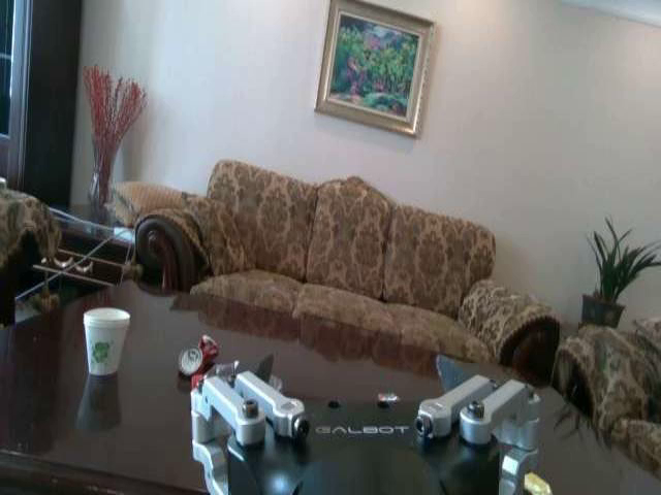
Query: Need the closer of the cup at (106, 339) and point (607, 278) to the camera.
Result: cup at (106, 339)
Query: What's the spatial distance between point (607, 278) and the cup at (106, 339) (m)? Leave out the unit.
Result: 2.98
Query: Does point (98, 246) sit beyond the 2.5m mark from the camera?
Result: No
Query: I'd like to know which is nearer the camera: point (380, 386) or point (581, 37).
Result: point (380, 386)
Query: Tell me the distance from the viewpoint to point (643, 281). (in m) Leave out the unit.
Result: 2.68
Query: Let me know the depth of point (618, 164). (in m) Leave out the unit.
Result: 2.61
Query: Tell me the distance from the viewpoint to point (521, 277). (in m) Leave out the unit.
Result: 2.65
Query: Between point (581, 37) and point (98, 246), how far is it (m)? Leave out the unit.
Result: 3.42
